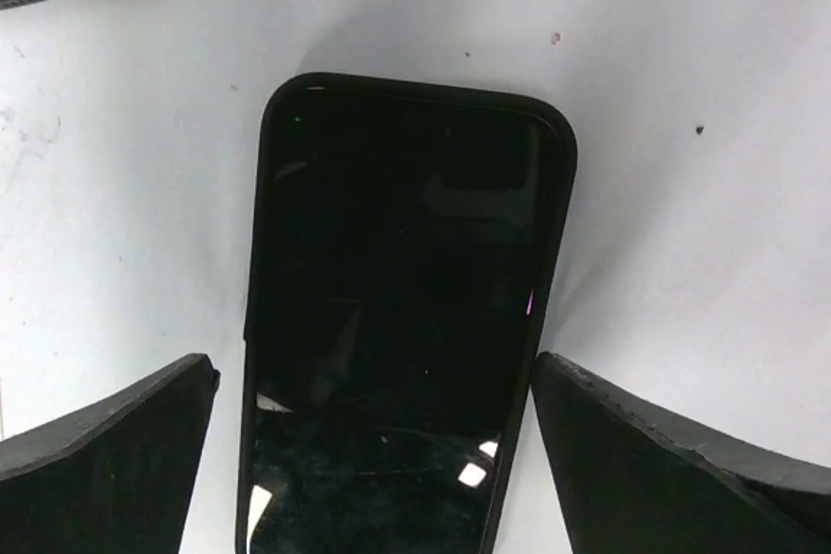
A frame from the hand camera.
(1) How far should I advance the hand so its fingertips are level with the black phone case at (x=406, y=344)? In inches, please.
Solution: That'd be 0.3 inches.
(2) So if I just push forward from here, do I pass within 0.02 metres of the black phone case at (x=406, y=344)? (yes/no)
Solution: yes
